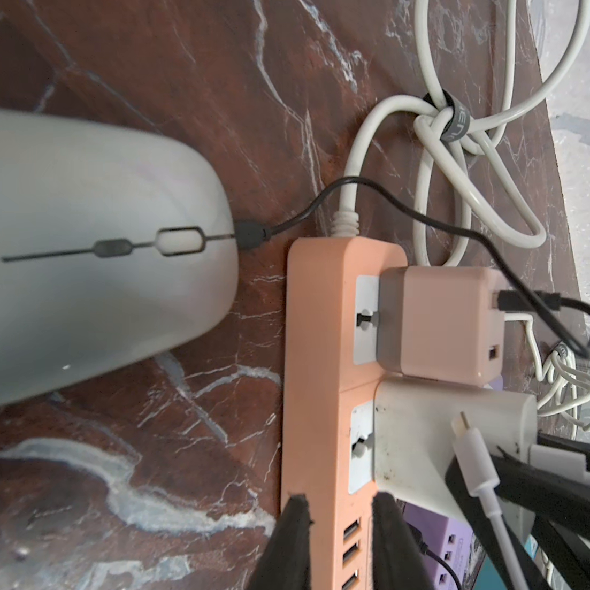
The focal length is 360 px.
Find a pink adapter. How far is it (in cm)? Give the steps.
Location: (437, 322)
Endpoints: (378, 323), (504, 327)
Apparent size = √((504 − 378)² + (327 − 323)²) = 126 px
Real size ≈ 4.8 cm
Depth = focal length × real size ÷ apparent size = 360 × 4.8 ÷ 126 = 13.7 cm
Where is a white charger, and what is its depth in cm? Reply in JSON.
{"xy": [430, 433], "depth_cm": 14.1}
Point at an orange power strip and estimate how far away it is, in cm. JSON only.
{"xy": [315, 344], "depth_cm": 14.3}
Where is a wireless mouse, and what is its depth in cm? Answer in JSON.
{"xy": [25, 255], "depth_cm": 7.4}
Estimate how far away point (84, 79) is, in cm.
9.9
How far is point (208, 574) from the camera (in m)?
0.138
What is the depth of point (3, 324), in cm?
7.3
